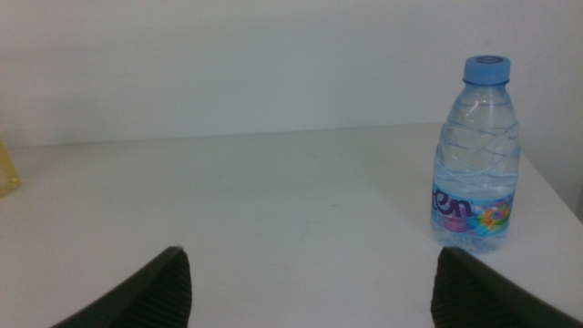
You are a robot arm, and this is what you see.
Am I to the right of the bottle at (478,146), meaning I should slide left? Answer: no
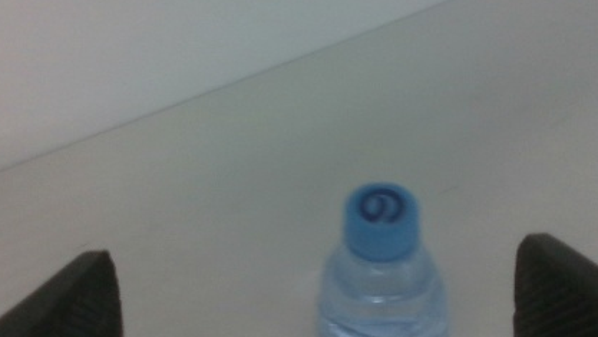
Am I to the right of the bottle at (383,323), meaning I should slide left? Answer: no
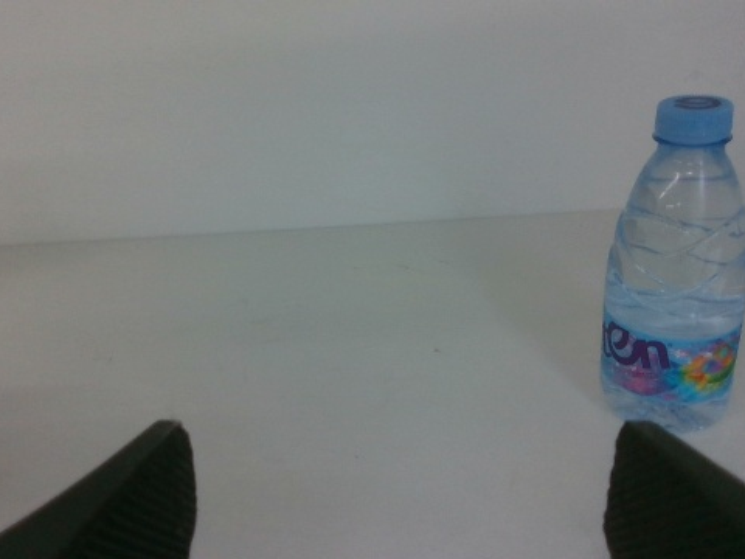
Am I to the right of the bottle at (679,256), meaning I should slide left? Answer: no
